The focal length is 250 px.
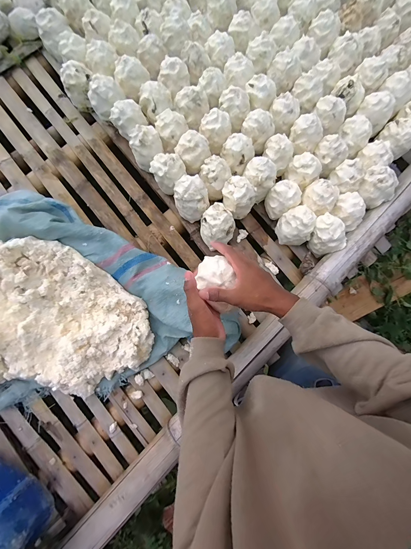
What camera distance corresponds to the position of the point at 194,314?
1.302ft

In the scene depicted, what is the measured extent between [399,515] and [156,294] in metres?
0.502

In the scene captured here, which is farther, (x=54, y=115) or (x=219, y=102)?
(x=54, y=115)

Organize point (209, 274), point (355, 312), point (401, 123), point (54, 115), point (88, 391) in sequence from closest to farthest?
point (209, 274)
point (88, 391)
point (401, 123)
point (54, 115)
point (355, 312)

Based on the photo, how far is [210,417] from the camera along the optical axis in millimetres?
352

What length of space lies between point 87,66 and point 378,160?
31.52 inches

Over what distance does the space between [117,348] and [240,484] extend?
40.0 centimetres

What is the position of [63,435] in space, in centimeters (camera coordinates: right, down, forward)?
(-34.8, 39.4, 60.7)

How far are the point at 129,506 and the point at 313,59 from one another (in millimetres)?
1205

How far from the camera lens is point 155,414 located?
2.049ft

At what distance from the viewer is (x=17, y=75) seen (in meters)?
0.726

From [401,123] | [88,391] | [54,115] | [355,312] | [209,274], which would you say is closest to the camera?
[209,274]

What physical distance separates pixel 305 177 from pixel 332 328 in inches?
17.17

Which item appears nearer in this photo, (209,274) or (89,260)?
(209,274)

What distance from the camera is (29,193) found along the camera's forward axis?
25.73 inches

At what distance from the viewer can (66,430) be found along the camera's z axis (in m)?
0.608

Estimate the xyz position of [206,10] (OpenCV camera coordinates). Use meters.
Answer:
(0.002, -0.744, 0.698)

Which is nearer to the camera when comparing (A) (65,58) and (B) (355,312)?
(A) (65,58)

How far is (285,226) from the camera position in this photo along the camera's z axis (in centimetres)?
63.3

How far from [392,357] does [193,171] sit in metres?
0.572

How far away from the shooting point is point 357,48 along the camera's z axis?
2.225ft

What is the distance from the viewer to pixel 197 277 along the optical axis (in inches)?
17.47

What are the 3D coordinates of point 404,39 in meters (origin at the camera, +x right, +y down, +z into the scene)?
(0.557, -0.658, 0.692)
